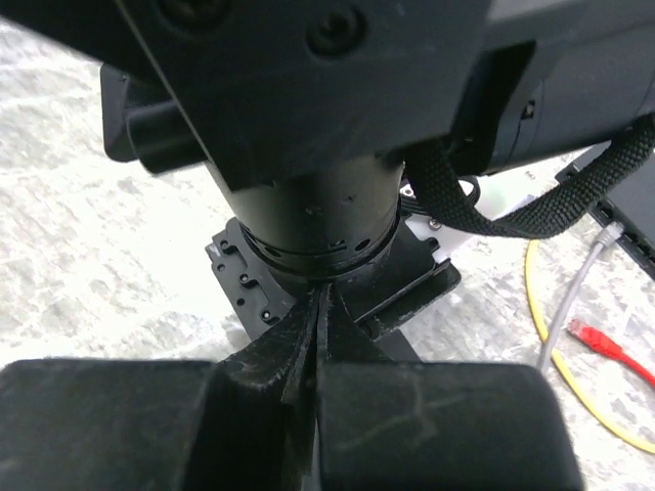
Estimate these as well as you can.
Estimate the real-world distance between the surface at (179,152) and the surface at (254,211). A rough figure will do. Taking depth into account, the surface at (179,152) and the surface at (254,211) are 4 cm apart.
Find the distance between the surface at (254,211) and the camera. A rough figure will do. From the lens, the surface at (254,211) is about 10 cm away.
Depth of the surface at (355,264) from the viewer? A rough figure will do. The photo places the surface at (355,264) at a depth of 14 cm.
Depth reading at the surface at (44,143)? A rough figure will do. Looking through the camera, the surface at (44,143) is about 30 cm away.
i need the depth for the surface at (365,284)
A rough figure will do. The camera sees the surface at (365,284) at a depth of 17 cm.
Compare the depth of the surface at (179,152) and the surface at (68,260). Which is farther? Of the pair the surface at (179,152) and the surface at (68,260), the one farther out is the surface at (68,260).
